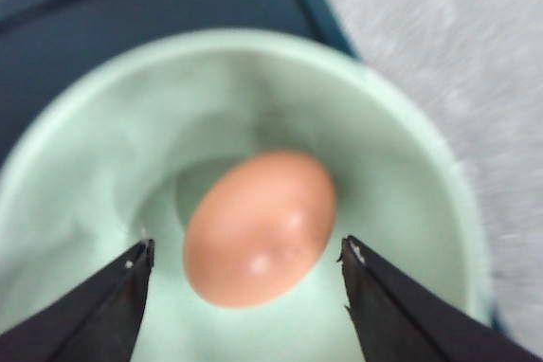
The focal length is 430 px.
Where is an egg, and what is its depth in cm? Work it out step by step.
Location: (260, 227)
Endpoints: (196, 292), (322, 166)
Apparent size = √((322 - 196)² + (292 - 166)²) = 178 px
Actual size ≈ 6.0 cm
Depth = focal length · actual size / apparent size = 430 · 6.0 / 178 = 14.5 cm
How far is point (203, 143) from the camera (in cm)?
16.4
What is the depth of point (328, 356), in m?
0.156
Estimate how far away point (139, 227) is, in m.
0.169
